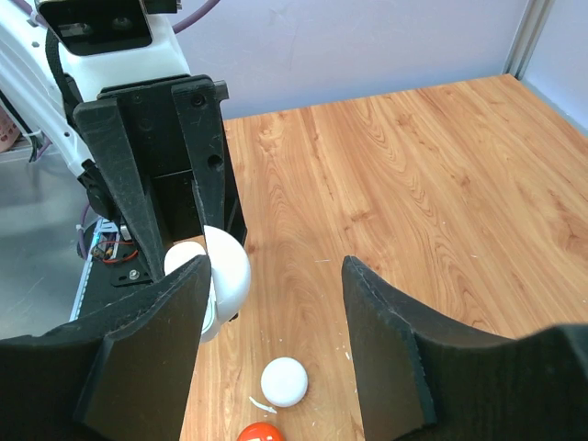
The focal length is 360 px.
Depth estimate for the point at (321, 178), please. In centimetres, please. 59.8 cm
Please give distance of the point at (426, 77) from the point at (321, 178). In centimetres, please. 38.6 cm
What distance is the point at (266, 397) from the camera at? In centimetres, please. 36.6 cm
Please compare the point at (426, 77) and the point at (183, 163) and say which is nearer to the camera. The point at (183, 163)
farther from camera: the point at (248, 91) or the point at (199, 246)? The point at (248, 91)
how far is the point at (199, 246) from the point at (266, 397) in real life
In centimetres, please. 25.7 cm
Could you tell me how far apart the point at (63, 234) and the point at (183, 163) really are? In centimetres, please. 46.5 cm
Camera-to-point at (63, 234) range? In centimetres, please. 56.3 cm
